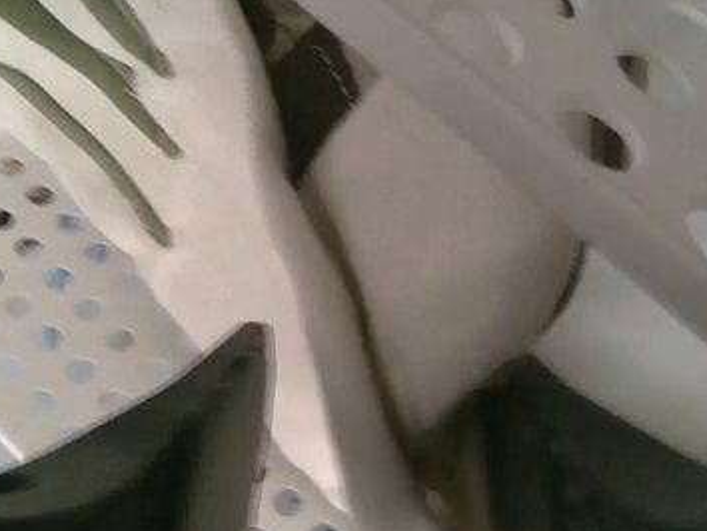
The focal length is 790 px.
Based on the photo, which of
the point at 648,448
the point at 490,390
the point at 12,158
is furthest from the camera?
the point at 12,158

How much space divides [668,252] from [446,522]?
0.065 metres

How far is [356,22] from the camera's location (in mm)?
75

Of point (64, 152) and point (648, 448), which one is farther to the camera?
point (64, 152)

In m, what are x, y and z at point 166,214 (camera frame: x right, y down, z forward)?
(-0.048, -0.013, 0.205)

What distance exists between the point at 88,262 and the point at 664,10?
0.696 feet

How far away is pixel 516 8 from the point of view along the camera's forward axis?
0.275 ft

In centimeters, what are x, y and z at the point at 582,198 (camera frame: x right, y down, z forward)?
(2.1, -0.6, 7.2)

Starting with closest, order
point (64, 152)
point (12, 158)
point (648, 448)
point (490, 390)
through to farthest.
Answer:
point (648, 448) → point (490, 390) → point (64, 152) → point (12, 158)

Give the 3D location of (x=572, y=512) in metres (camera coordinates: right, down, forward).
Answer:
(0.022, 0.025, 0.079)

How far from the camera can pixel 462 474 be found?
122 millimetres

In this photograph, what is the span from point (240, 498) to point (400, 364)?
3.2 cm

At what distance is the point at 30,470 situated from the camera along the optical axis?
0.081 m

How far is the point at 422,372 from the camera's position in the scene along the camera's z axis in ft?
0.390

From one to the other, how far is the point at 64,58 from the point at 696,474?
0.172 meters

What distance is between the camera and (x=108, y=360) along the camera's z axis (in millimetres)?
248

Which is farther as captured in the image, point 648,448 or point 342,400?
point 342,400

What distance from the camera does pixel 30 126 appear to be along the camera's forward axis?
23.4 cm

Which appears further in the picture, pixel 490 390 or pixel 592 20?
pixel 490 390

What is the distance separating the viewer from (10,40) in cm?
20.6

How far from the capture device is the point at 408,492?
0.120 meters

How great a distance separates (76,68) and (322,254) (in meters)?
0.103
